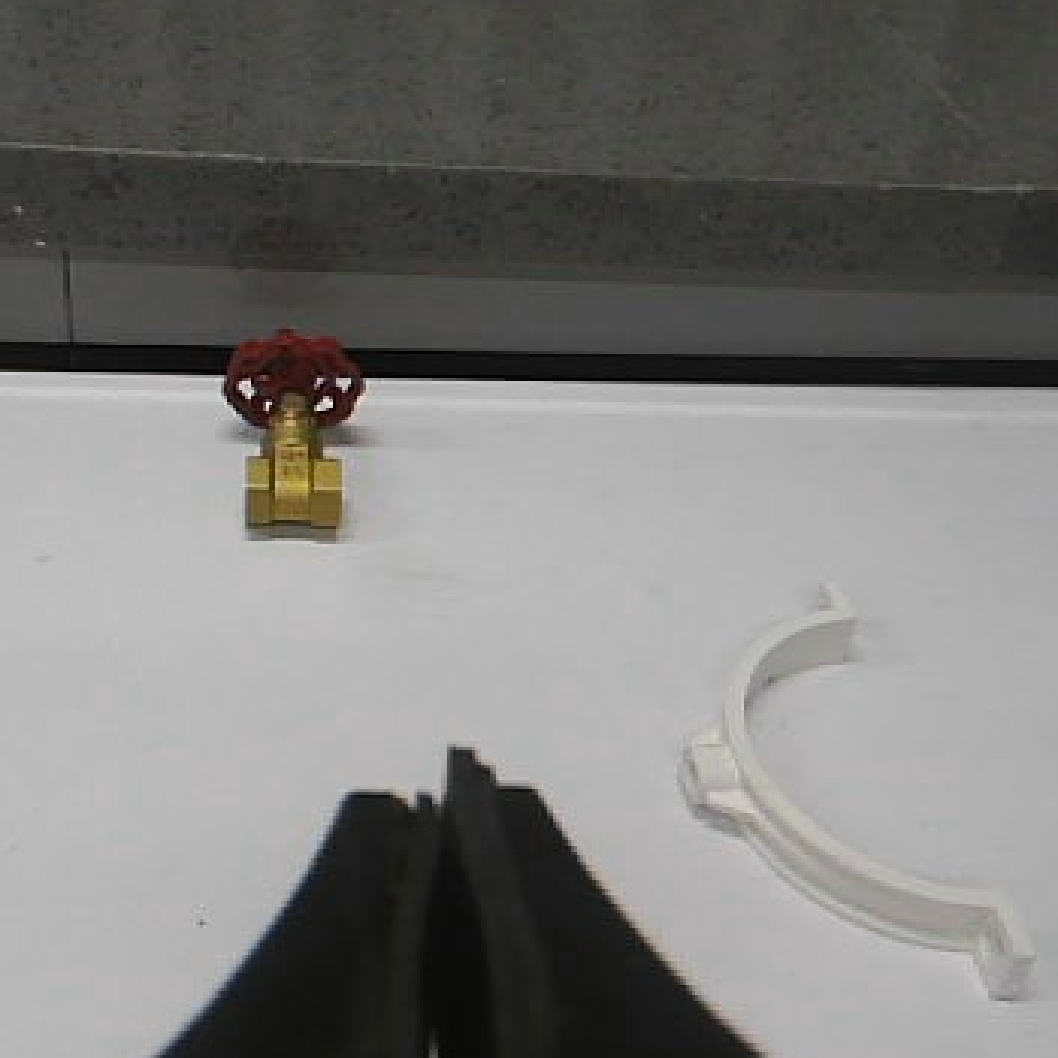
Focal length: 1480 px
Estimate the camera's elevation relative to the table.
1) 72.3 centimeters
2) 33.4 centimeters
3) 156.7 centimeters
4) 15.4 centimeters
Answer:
2)
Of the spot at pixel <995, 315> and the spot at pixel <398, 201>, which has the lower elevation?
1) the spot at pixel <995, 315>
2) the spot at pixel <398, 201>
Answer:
1)
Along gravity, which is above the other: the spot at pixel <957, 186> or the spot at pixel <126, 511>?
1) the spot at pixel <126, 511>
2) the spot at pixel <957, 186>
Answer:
2)
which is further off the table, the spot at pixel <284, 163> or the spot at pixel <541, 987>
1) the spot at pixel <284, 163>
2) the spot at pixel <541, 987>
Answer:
2)
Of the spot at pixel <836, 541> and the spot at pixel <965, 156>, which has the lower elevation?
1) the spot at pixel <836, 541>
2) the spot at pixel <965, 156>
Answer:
1)
